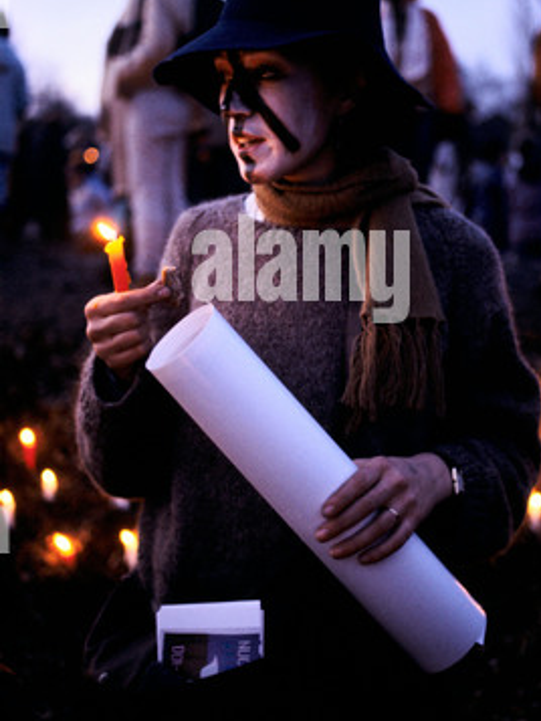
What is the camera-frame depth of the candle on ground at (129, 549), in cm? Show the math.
Edge pixels: (127, 528), (131, 569)
True span across the view ≈ 12.7 cm
Apparent span = √((131 - 127)² + (569 - 528)²) = 41 px
Focal length ≈ 820 px
Depth = focal length × true span / apparent span = 820 × 12.7 / 41 = 254.0 cm
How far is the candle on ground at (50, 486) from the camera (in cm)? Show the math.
Edge pixels: (48, 467), (50, 502)
True span across the view ≈ 12.6 cm
Apparent span = √((50 - 48)² + (502 - 467)²) = 35 px
Depth = focal length × true span / apparent span = 820 × 12.6 / 35 = 295.2 cm
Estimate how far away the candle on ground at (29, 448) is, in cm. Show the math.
Edge pixels: (23, 427), (34, 468)
True span across the view ≈ 16.9 cm
Apparent span = √((34 - 23)² + (468 - 427)²) = 42 px
Depth = focal length × true span / apparent span = 820 × 16.9 / 42 = 330.0 cm
